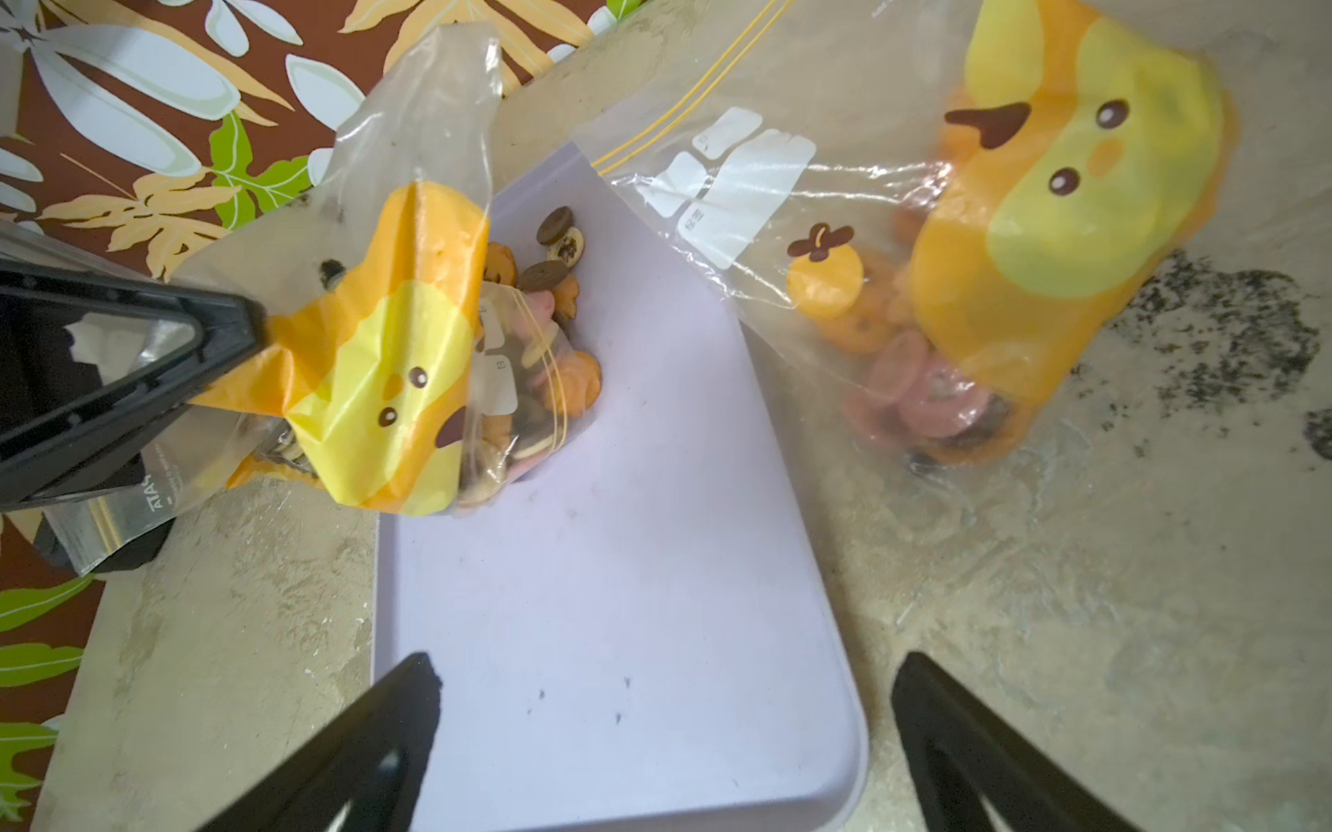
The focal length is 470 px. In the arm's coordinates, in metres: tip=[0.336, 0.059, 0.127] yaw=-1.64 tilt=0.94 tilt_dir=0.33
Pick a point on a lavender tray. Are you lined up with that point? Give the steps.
Lavender tray: pixel (613, 540)
Going straight down, the gripper lands at: (795, 647)
Gap right in the picture: about -0.088 m
Gap up in the picture: about 0.043 m
Picture right, in the arm's axes = (cos(yaw), sin(yaw)) = (cos(-1.64), sin(-1.64)) = (-0.069, -0.998)
Picture up, in the arm's axes = (-sin(yaw), cos(yaw)) = (0.998, -0.069)
Move = gap right * picture right + gap up * picture up = -0.088 * (-0.069, -0.998) + 0.043 * (0.998, -0.069) = (0.049, 0.085) m
Target = tip + move = (0.336, 0.059) + (0.049, 0.085) = (0.385, 0.144) m
Length of the move = sqrt(0.049^2 + 0.085^2) = 0.098 m
Lined up (within 0.02 m)? 0.098 >= 0.02, so no
